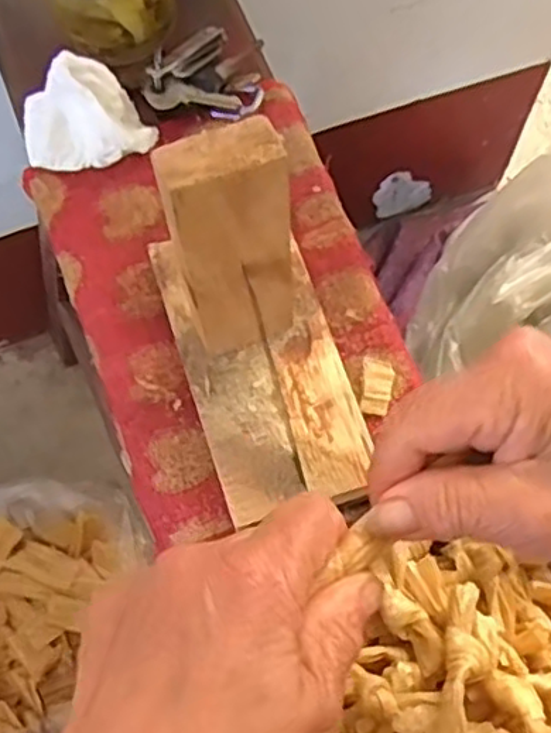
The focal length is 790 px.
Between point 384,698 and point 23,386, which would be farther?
point 23,386

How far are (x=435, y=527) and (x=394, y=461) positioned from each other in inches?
0.96

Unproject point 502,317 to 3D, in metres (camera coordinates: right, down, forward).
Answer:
(0.183, -0.039, 0.648)

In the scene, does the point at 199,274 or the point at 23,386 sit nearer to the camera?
the point at 199,274

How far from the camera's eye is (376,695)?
14.66 inches

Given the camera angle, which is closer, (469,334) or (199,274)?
(199,274)

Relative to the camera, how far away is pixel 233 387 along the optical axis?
0.366m

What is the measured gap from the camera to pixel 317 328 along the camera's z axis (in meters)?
0.379

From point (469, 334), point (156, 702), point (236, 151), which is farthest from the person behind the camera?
point (469, 334)

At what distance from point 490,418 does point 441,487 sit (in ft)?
0.088

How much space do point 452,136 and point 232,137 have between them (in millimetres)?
621

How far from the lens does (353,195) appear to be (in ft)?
2.913

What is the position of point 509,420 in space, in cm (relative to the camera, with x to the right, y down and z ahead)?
(6.9, 1.6, 23.3)

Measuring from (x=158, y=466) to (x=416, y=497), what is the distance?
16.0 cm

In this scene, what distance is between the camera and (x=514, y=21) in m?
0.707

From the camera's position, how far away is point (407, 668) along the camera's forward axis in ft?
1.286

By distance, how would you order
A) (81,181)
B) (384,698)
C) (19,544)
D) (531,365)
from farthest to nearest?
(19,544) → (81,181) → (384,698) → (531,365)

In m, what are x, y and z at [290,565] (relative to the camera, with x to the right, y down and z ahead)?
(0.004, 0.059, 0.230)

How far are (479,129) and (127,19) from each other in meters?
0.497

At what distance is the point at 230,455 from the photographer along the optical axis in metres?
0.354

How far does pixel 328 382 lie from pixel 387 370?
0.108 feet

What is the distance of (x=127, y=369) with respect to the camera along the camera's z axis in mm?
391

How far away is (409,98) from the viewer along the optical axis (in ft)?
2.421
